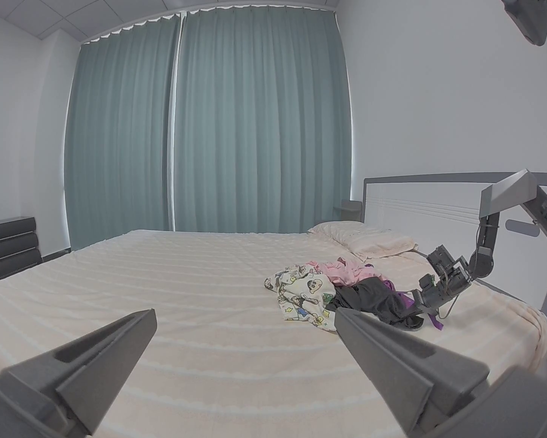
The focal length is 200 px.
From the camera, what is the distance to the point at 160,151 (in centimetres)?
169.3

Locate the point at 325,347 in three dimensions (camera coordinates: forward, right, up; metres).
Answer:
(0.404, 0.128, -0.295)

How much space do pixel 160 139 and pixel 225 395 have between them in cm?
208.1

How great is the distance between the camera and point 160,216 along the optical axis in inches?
70.07

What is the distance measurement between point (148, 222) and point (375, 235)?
2009mm

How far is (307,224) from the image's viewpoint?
1971mm

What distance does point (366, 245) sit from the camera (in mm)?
1014

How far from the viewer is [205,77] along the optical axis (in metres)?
1.629

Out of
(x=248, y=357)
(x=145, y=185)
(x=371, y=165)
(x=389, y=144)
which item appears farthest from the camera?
(x=145, y=185)

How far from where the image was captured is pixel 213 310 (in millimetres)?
526

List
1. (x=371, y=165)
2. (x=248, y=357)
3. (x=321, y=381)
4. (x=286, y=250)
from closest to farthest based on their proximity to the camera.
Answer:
(x=321, y=381)
(x=248, y=357)
(x=286, y=250)
(x=371, y=165)

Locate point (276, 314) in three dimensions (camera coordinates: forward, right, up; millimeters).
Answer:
(531, 14, -274)

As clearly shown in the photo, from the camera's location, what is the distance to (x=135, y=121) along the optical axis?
63.40 inches

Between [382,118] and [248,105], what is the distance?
3.930ft

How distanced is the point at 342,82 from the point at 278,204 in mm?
1454

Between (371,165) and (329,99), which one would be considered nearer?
(371,165)

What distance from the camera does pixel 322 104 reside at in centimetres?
179.4

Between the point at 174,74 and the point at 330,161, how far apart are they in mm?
1864

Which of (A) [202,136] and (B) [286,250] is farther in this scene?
(A) [202,136]

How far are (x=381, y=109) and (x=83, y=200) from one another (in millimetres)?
3175

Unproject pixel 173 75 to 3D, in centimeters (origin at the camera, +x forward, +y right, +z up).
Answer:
(157.5, -98.8, 150.6)

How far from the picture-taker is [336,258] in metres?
0.985

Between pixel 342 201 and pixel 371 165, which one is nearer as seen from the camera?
pixel 371 165
